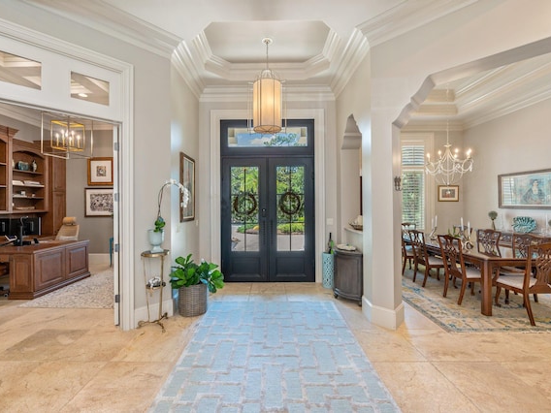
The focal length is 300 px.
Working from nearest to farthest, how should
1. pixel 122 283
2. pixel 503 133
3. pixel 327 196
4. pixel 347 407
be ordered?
pixel 347 407 < pixel 122 283 < pixel 327 196 < pixel 503 133

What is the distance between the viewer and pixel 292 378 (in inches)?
95.6

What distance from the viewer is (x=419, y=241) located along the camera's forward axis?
17.6ft

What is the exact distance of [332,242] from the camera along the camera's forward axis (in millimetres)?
4993

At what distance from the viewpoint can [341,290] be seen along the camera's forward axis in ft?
14.0

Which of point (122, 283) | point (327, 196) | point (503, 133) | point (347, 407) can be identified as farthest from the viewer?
point (503, 133)

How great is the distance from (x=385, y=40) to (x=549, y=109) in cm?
399

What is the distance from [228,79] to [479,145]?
5739 mm

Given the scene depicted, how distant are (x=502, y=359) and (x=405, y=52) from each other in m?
3.16

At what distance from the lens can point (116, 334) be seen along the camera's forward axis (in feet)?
10.5

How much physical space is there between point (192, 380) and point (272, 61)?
174 inches

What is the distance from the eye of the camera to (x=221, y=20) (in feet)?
10.7

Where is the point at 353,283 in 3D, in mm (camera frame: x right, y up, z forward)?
(1073, -1064, 4113)

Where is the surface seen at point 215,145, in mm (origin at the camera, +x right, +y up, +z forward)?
(-1050, 1061, 5160)

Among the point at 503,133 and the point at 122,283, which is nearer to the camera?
the point at 122,283

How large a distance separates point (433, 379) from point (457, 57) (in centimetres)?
292

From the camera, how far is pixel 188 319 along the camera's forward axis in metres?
3.61

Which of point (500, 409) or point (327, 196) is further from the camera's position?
point (327, 196)

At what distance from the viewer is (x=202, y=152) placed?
16.8 feet

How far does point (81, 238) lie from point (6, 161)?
89.5 inches

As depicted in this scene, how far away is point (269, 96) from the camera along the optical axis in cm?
373

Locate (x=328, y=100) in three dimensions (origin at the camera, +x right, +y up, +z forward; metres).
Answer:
(0.92, 1.86, 5.21)
